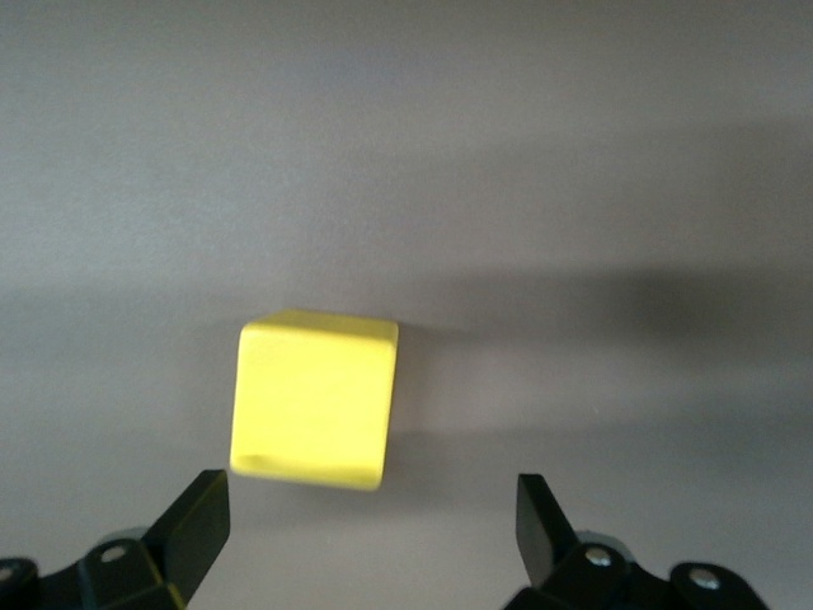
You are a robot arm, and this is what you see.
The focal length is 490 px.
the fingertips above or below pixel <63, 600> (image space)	Above.
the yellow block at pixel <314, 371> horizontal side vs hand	Left.
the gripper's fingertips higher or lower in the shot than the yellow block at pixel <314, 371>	Lower.
